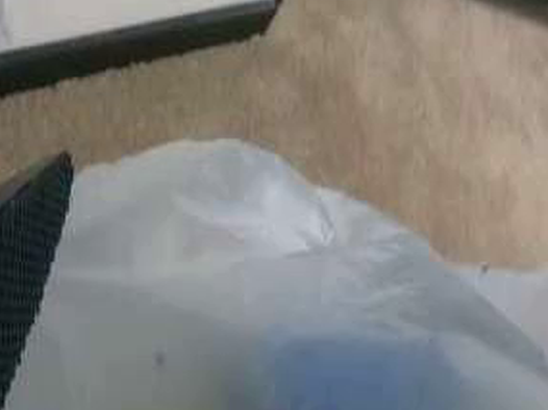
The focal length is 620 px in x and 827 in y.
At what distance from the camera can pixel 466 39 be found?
3.549 feet

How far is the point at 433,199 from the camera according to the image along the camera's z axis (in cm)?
88.0

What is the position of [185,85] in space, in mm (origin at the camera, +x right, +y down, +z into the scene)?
(-104, -106, 737)

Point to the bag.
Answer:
(297,382)

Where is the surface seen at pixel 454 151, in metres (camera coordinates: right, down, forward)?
(0.275, -0.061, 0.943)

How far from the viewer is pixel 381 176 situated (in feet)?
2.767

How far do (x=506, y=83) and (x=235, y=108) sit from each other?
56.9cm

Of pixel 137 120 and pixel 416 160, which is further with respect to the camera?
pixel 416 160

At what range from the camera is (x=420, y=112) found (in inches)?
36.98

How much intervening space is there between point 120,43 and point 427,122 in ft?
1.592

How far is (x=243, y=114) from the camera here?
0.764 meters

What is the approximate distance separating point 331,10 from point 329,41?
4.9 cm

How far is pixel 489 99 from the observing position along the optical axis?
3.422 ft

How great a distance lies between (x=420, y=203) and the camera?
862 mm

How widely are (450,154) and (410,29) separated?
0.580 feet

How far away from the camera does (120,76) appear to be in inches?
27.33
